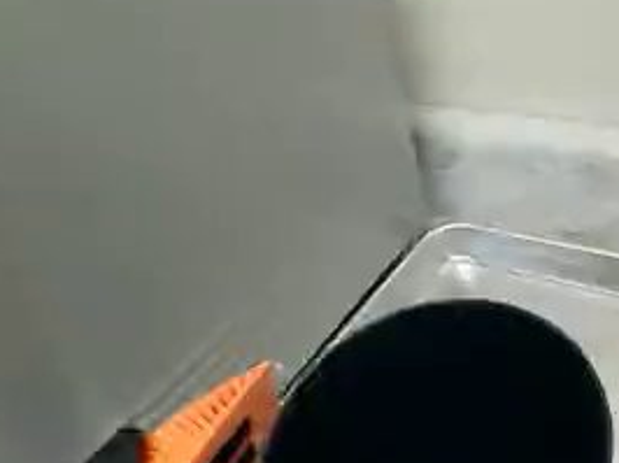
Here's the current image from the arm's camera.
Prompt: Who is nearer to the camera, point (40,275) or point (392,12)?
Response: Point (40,275).

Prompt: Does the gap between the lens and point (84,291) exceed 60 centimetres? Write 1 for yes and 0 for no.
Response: 0

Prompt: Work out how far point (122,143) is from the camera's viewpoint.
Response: 25.0 centimetres.

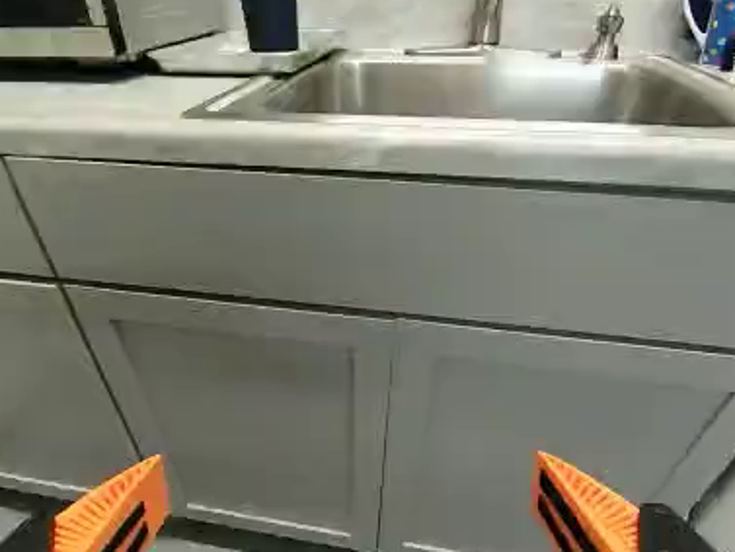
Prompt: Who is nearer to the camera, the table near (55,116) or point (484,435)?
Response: The table near (55,116).

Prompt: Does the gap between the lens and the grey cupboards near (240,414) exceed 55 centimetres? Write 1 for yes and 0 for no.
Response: 1

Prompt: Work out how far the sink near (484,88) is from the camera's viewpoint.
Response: 84.6 centimetres.

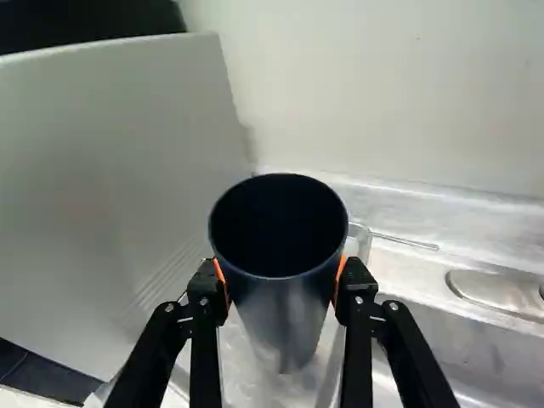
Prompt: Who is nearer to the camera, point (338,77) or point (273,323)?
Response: Point (273,323).

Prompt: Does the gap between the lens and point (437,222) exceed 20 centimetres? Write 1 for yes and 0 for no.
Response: 1

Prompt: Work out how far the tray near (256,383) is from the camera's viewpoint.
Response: 23.9 centimetres.

